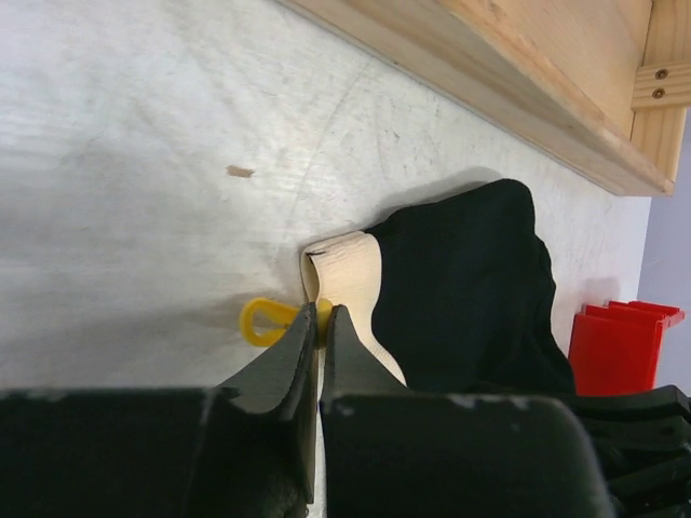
The z-distance from the camera to the point at x=559, y=328 is 420 mm.
Relative to the camera, the point at x=354, y=108 sits at a depth of 188 mm.
For the point at x=455, y=307 versus the point at x=465, y=30, closer to the camera is the point at x=465, y=30.
Along the camera's viewing axis, the point at x=515, y=382 is 326 mm out.
In this image, the depth of the point at x=570, y=90 is roughly 225 mm.
